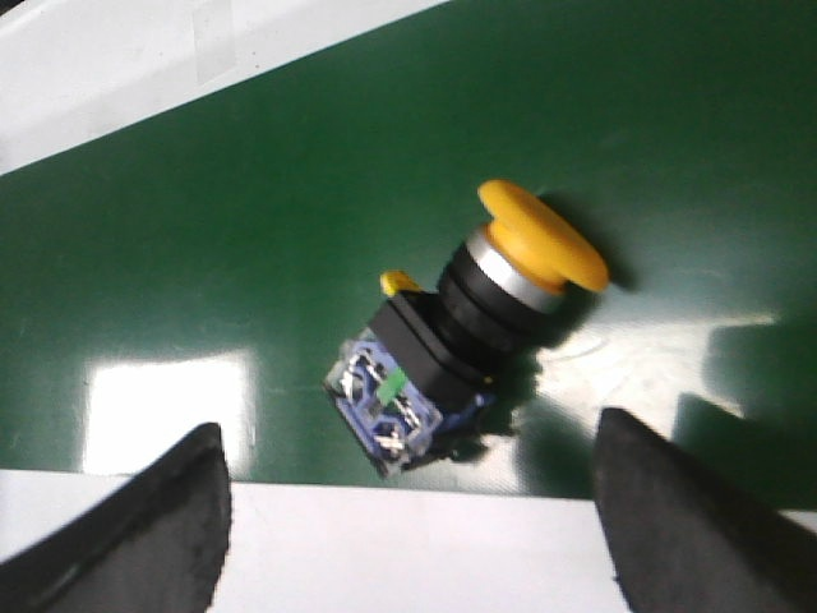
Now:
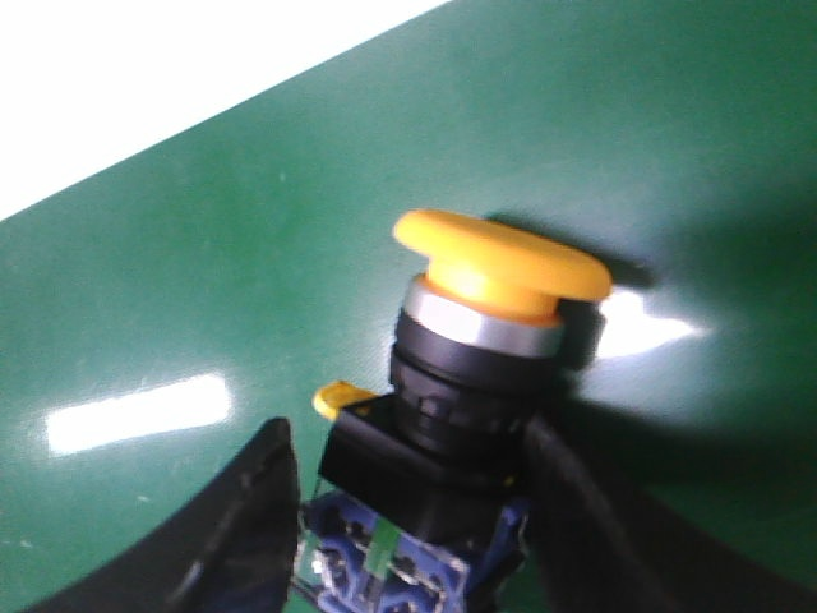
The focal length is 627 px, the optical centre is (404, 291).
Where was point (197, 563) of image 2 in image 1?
on the gripper
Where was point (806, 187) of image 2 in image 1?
out of view
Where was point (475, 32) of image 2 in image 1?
out of view
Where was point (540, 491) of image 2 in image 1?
on the gripper
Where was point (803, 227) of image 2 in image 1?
out of view
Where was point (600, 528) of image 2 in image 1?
on the gripper
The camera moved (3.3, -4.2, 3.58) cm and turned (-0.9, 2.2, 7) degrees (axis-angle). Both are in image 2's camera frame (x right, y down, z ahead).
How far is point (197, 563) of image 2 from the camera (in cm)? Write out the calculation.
Same point in image 1: it moves with the camera, so can't triangulate
Depth by eye: about 7.1 cm
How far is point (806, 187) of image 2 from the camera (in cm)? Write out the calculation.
Same point in image 1: out of view, so can't triangulate
Depth by eye: about 10.6 cm
